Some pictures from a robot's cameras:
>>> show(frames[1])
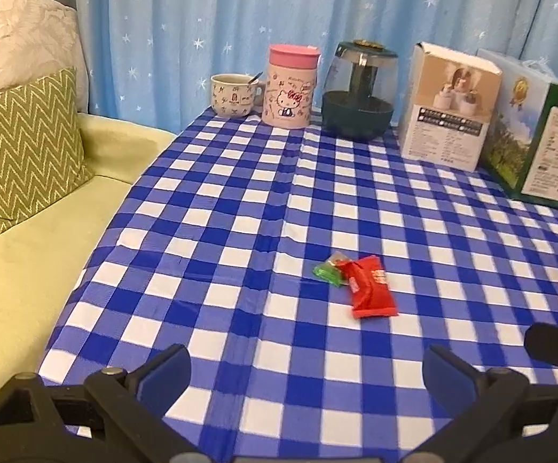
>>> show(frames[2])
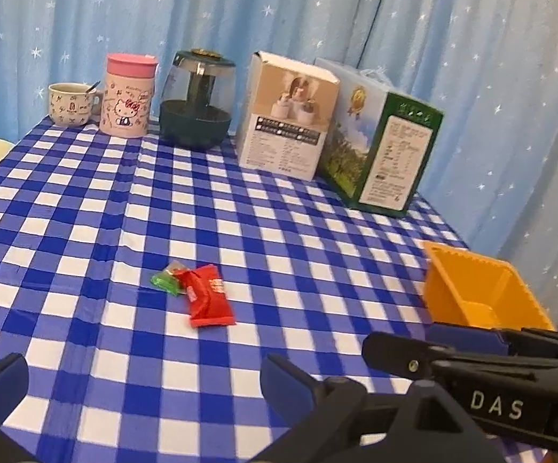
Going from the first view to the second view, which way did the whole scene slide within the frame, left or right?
left
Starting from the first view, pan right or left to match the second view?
right
